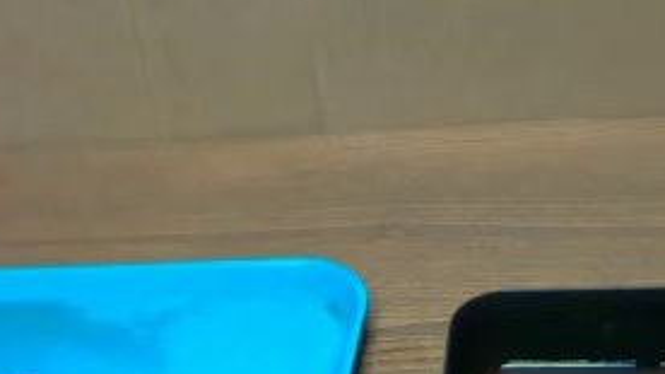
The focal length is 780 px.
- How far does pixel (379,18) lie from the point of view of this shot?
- 0.612 m.
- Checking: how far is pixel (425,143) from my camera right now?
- 0.614 m.
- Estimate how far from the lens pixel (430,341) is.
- 0.400 m.
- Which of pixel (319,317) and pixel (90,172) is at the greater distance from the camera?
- Pixel (90,172).
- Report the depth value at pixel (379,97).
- 0.642 m.
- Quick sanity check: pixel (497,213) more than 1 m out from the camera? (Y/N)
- N.
